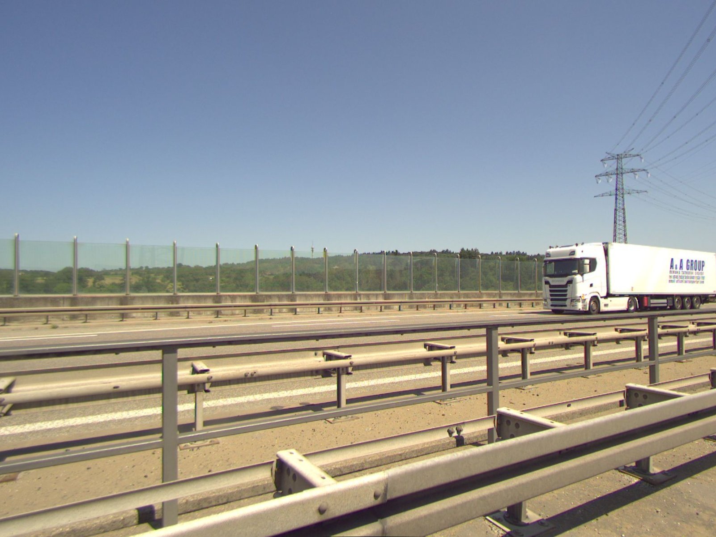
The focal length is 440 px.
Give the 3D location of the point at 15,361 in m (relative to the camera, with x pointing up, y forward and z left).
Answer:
(-1.77, 8.92, 6.71)

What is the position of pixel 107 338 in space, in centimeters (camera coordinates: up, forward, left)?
(-190, 1280, 712)

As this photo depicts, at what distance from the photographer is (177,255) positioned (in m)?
21.7

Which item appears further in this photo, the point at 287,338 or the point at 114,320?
the point at 114,320

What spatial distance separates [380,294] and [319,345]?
16676 millimetres

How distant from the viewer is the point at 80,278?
19821mm

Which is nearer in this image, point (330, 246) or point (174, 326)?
point (174, 326)

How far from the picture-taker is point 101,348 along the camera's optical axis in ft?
35.3

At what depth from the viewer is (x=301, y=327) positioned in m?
15.4

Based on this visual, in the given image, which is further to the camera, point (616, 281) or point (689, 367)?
point (616, 281)

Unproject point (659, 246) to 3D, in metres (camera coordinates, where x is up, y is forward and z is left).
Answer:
(1.34, 27.68, -19.48)

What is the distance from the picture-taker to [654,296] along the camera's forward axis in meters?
27.3

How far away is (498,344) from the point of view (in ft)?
17.3

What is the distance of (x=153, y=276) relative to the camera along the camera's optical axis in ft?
69.9

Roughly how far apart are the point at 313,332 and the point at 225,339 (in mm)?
2624

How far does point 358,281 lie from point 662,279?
19.6 metres

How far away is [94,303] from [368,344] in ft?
49.3

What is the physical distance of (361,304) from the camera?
2566 cm

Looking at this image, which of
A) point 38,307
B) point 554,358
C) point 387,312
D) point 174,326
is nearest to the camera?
point 554,358

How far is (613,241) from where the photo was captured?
25373 mm

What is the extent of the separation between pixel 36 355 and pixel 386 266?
19.8 metres

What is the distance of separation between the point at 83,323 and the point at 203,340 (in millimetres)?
9456

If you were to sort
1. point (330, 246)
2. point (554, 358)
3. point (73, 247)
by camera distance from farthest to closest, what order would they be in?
point (330, 246) > point (73, 247) > point (554, 358)
